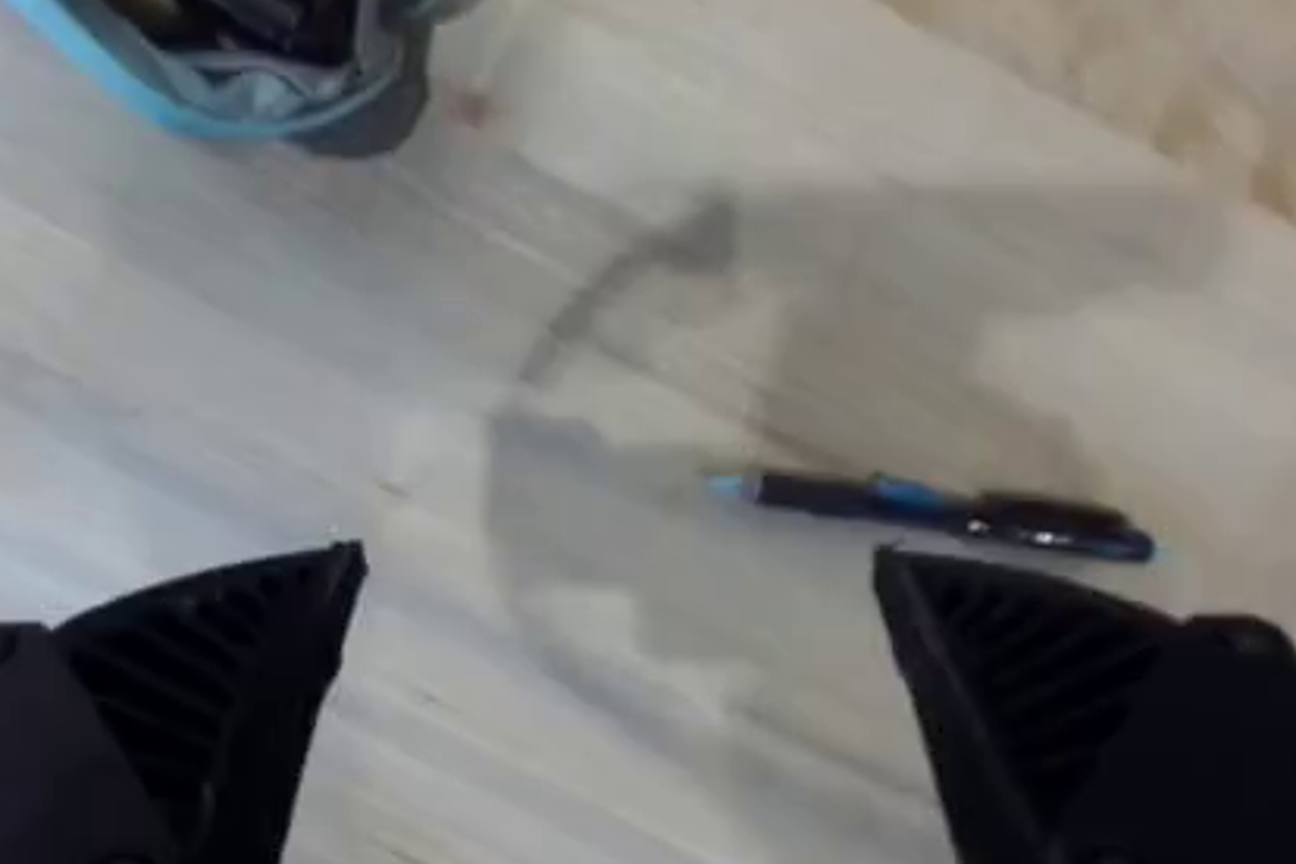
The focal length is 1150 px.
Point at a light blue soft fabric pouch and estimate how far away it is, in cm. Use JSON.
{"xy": [233, 95], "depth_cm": 31.2}
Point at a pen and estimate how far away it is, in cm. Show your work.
Position in the image: (990, 518)
Edges: (715, 475), (1149, 539)
Apparent span = √((1149 - 715)² + (539 - 475)²) = 439 px
Real span ≈ 14.0 cm
Distance = focal length · real span / apparent span = 1150 · 14.0 / 439 = 36.7 cm
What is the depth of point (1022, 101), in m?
0.35
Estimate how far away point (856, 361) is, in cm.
37.4
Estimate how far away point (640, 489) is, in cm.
38.8
